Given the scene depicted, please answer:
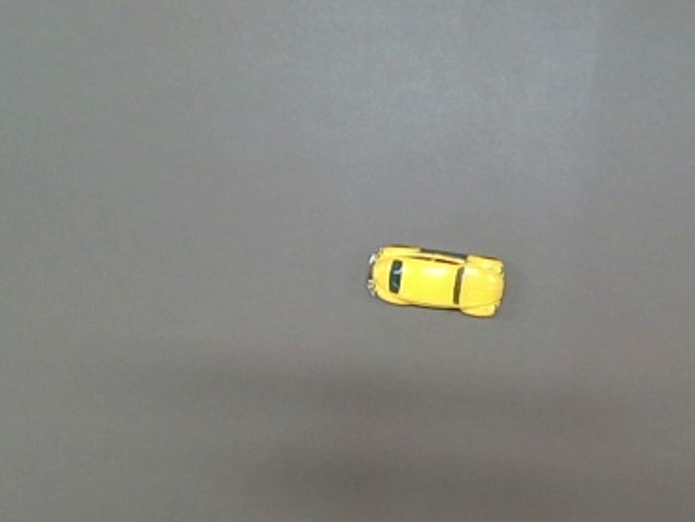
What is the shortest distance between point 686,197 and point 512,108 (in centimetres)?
15.9

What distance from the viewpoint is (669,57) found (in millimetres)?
562

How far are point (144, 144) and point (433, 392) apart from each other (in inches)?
12.15

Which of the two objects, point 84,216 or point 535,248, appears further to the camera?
point 84,216

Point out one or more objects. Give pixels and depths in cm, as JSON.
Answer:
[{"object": "yellow beetle car", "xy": [435, 282], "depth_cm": 57.0}]

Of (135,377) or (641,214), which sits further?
(135,377)

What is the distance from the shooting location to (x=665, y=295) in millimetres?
578

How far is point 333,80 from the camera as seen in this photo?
1.957 ft

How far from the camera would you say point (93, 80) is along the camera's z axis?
2.033 feet

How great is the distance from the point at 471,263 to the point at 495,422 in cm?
14.0

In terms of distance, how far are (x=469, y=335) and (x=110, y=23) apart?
1.234ft

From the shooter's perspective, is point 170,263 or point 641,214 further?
point 170,263

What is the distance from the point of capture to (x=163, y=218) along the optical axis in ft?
2.044

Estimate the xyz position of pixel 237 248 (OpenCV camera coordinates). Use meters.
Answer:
(-0.088, -0.009, 0.618)

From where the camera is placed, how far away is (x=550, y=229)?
0.586 metres

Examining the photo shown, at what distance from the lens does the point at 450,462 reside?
0.612 metres

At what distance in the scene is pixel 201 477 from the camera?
0.640 meters

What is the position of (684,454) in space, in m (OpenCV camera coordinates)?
(0.289, 0.166, 0.587)
